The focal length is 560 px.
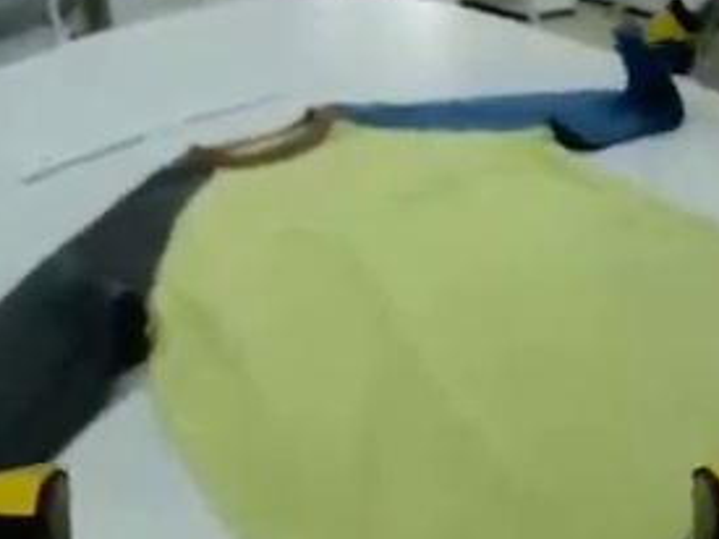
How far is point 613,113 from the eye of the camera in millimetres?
482

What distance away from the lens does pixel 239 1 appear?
39.75 inches

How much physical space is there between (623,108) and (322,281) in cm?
37.4

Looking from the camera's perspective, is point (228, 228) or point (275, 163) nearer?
point (228, 228)

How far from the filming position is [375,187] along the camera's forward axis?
392 mm

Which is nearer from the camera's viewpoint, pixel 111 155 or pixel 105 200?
pixel 105 200

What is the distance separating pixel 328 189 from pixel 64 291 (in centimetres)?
19.4

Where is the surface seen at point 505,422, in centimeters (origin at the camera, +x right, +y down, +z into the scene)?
(6.4, 6.8, 23.3)

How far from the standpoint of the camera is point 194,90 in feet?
1.927

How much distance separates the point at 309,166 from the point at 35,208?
0.233m

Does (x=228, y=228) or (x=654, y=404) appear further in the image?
(x=228, y=228)

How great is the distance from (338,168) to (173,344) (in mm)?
197

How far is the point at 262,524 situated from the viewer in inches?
7.86

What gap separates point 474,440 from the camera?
22.6 centimetres

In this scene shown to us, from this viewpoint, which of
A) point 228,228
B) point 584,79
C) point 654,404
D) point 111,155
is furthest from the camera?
point 584,79

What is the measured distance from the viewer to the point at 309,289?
0.308 meters

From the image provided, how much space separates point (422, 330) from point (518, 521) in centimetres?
11.3

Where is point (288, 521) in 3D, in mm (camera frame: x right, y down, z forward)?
(-28, 99, 201)

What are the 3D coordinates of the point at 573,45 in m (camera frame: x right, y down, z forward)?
(0.305, -0.317, 0.705)

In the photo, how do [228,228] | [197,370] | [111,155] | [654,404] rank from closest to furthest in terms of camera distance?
[654,404] < [197,370] < [228,228] < [111,155]

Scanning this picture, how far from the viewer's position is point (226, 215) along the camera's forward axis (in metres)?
0.369

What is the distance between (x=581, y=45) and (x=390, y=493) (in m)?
0.709

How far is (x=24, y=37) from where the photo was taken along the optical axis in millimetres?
1790
